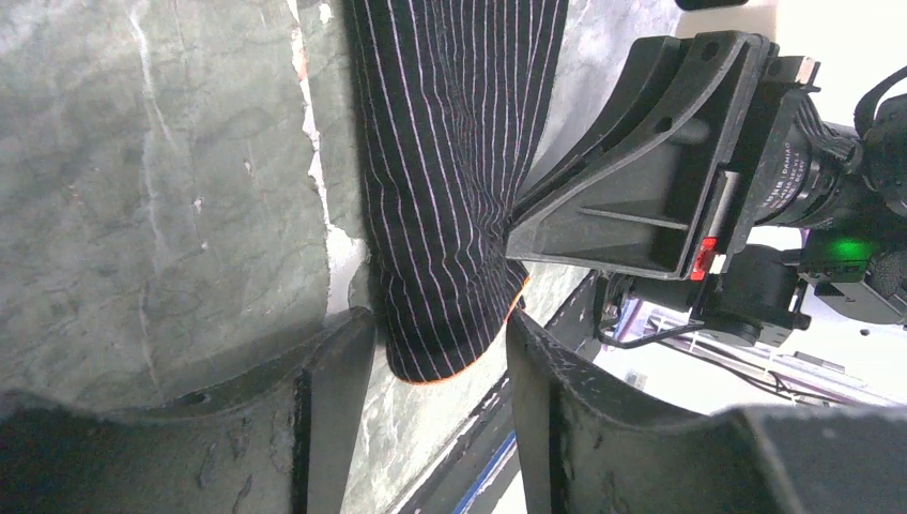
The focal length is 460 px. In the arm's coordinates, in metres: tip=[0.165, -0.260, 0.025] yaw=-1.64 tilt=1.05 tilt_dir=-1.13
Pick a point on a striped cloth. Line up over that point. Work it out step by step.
Striped cloth: at (455, 59)
Spot straight below the gripper: (433, 314)
Gap right in the picture: about 0.025 m
Gap up in the picture: about 0.075 m
Picture right, in the arm's axes = (cos(yaw), sin(yaw)) = (cos(-1.64), sin(-1.64)) = (-0.069, -0.998)
Picture up, in the arm's axes = (-sin(yaw), cos(yaw)) = (0.998, -0.069)
Move = gap right * picture right + gap up * picture up = 0.025 * (-0.069, -0.998) + 0.075 * (0.998, -0.069) = (0.073, -0.030) m
Goal = tip + move = (0.165, -0.260) + (0.073, -0.030) = (0.238, -0.290) m
Distance to move = sqrt(0.073^2 + (-0.030)^2) = 0.079 m
Lined up before moving (within 0.02 m)? 0.079 >= 0.02, so no
